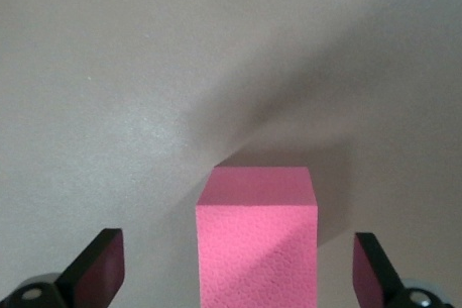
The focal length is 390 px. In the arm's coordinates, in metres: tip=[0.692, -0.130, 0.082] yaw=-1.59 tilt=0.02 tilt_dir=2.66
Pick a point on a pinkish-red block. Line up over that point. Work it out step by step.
Pinkish-red block: at (257, 242)
Where the gripper would land: (243, 226)
Error right in the picture ~ 0.007 m
Error up in the picture ~ -0.009 m
Picture right, in the arm's axes = (cos(yaw), sin(yaw)) = (cos(-1.59), sin(-1.59)) = (-0.019, -1.000)
Picture up, in the arm's axes = (-sin(yaw), cos(yaw)) = (1.000, -0.019)
Move = error right * picture right + error up * picture up = 0.007 * (-0.019, -1.000) + (-0.009) * (1.000, -0.019) = (-0.009, -0.007) m
Goal = tip + move = (0.692, -0.130) + (-0.009, -0.007) = (0.683, -0.137) m
Distance to move = sqrt((-0.009)**2 + (-0.007)**2) = 0.011 m
Lined up already (within 0.02 m)? 0.011 < 0.02, so yes
